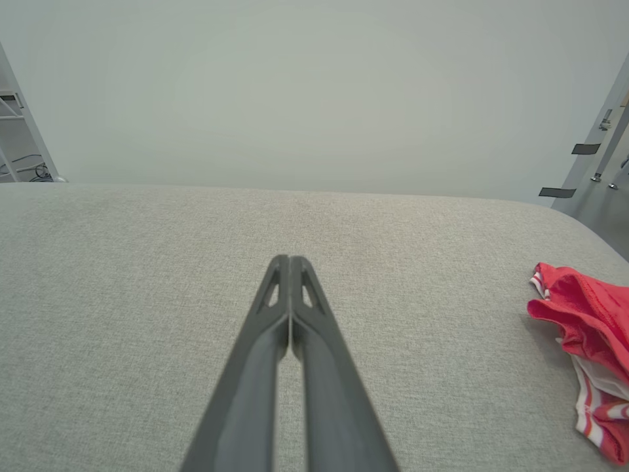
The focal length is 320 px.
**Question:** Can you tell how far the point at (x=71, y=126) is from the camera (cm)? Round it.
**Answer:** 68

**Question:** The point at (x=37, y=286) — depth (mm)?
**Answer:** 296

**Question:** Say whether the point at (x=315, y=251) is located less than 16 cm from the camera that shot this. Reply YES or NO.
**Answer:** NO

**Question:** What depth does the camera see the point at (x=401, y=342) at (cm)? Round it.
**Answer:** 28

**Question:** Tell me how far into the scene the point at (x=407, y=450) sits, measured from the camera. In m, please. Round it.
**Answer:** 0.21

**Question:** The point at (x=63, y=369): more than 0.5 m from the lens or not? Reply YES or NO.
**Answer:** NO

